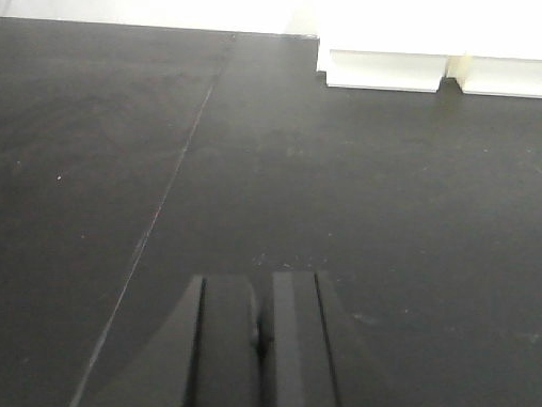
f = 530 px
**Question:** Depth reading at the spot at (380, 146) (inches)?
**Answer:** 19.4 inches

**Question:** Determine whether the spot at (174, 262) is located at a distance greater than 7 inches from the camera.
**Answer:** Yes

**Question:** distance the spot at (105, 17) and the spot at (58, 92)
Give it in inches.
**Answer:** 11.1 inches

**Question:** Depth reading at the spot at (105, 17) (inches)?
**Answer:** 31.4 inches

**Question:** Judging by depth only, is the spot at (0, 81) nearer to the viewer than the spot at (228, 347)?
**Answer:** No

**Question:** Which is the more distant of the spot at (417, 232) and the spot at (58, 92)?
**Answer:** The spot at (58, 92)

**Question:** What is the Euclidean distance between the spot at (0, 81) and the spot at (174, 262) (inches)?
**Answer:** 15.1 inches

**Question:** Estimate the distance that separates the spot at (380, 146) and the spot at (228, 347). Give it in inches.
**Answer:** 16.7 inches

